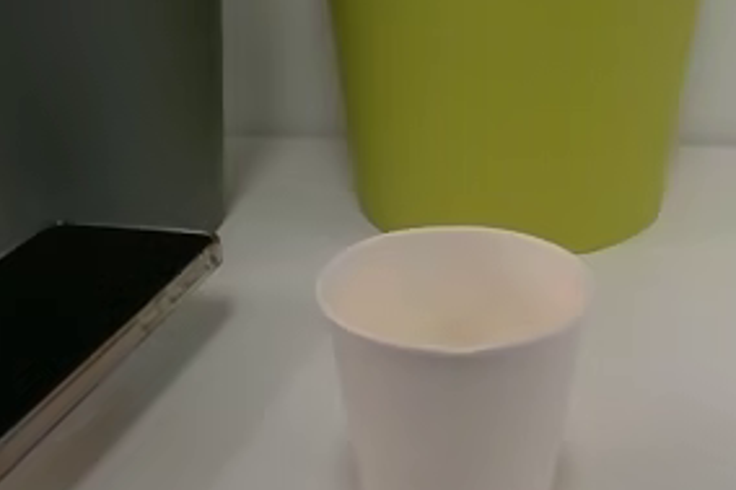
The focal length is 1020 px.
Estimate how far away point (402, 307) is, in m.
0.294
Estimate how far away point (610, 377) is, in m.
0.383
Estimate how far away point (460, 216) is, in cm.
46.7
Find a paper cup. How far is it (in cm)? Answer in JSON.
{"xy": [457, 377], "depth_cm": 23.9}
